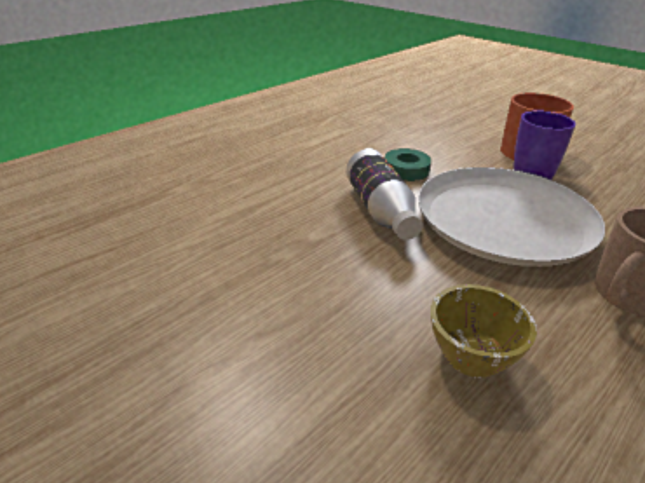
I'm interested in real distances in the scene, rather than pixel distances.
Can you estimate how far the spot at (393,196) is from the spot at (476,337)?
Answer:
18 centimetres
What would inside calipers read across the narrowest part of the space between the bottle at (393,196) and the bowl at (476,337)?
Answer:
11 centimetres
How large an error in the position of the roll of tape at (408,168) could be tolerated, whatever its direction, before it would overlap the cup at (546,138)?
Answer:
11 centimetres
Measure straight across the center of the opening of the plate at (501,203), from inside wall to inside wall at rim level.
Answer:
20 centimetres
